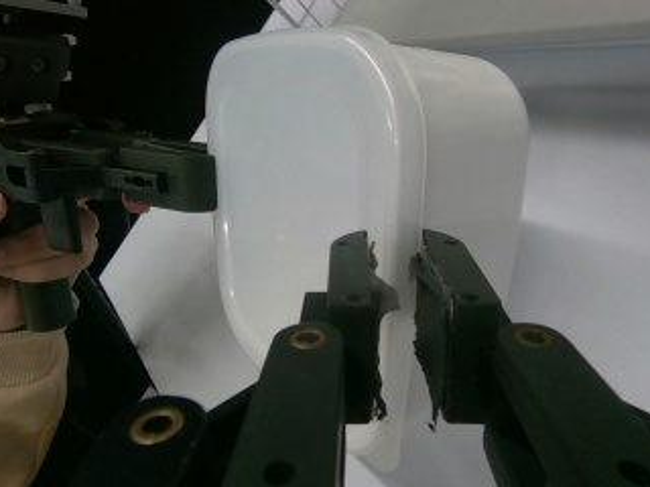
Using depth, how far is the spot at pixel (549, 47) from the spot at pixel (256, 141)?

16.0 centimetres

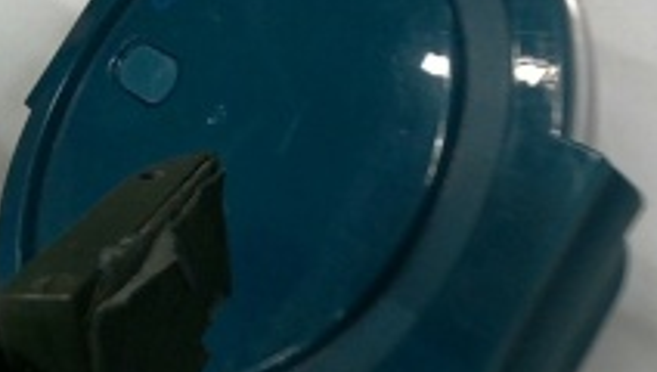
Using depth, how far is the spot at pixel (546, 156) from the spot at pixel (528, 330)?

2.6 centimetres

